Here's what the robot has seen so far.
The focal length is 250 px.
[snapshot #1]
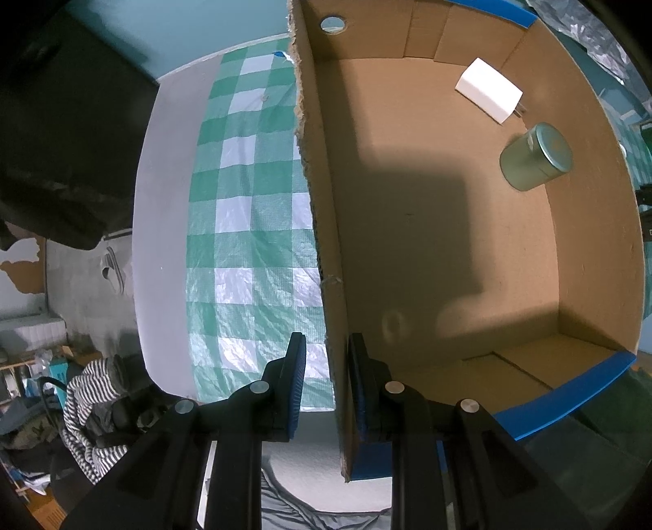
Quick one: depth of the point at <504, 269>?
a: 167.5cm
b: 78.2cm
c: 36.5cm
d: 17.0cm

d

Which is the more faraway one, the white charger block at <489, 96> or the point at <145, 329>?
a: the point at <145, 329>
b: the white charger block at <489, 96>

a

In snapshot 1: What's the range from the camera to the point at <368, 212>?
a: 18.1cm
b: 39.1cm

a

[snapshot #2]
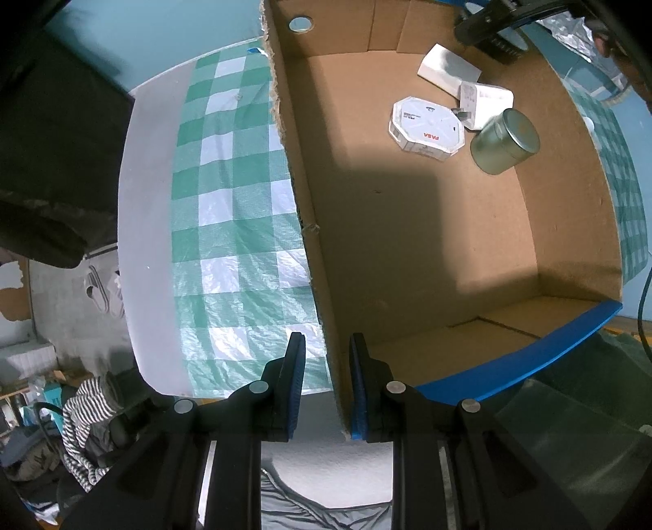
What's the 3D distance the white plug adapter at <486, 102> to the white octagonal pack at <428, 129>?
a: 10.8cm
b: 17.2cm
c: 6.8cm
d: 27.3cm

c

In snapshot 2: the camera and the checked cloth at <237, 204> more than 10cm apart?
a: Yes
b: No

a

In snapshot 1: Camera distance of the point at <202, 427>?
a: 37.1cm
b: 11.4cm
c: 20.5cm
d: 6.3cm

d

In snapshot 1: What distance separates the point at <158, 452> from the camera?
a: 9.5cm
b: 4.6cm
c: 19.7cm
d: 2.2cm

b

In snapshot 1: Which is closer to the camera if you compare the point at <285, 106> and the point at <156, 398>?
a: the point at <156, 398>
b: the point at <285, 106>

b

